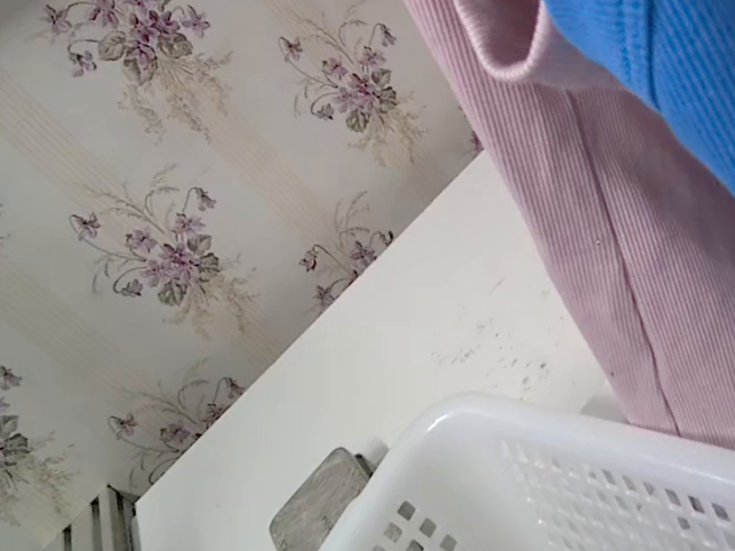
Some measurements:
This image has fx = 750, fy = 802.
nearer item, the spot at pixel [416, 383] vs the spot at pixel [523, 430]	the spot at pixel [523, 430]
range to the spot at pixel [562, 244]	232 mm
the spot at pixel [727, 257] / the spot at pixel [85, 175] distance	630 mm
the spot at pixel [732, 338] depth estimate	240 mm
